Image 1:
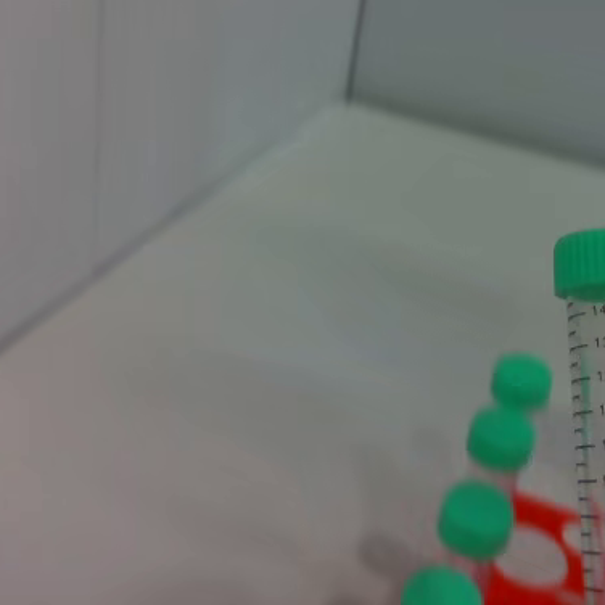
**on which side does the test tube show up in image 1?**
right

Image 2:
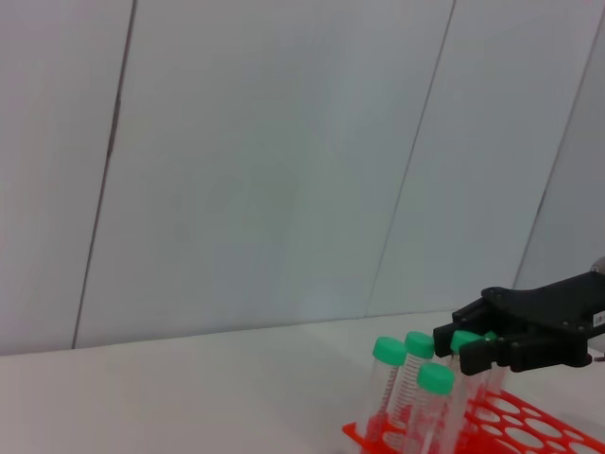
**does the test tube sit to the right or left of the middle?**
right

